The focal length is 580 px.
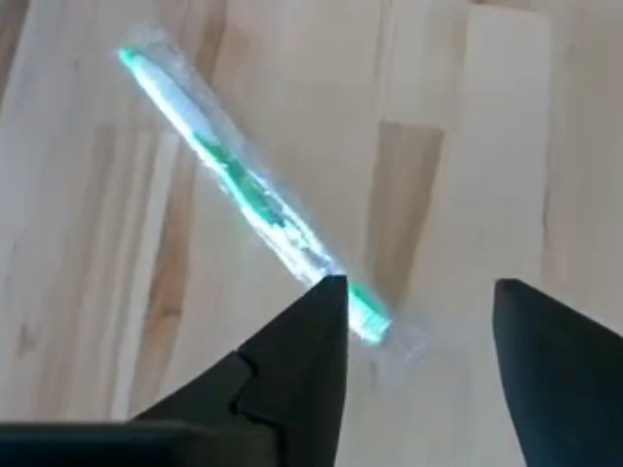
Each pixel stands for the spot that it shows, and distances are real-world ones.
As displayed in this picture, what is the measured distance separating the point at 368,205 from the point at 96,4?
170mm

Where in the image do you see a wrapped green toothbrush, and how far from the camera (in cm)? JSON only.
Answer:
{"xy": [245, 193], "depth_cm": 26.7}

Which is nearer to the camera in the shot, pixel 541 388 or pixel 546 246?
pixel 541 388

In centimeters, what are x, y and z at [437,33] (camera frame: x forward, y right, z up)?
(28.3, 6.3, 10.0)

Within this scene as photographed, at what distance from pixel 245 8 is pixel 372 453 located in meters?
0.22

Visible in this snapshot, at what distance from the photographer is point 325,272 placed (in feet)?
0.85

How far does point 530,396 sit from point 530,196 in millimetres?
200

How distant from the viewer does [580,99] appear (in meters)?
0.27

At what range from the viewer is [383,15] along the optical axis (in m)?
0.29

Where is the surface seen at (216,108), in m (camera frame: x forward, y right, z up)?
(0.280, -0.045, 0.060)

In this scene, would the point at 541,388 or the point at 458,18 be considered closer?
the point at 541,388

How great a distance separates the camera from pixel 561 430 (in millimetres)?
74

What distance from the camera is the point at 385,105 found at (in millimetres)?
278

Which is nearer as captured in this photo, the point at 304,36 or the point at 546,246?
the point at 546,246

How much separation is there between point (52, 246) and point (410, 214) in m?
0.16

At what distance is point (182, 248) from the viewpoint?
0.27 m

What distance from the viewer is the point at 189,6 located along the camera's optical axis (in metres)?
0.29

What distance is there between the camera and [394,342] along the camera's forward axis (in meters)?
0.26
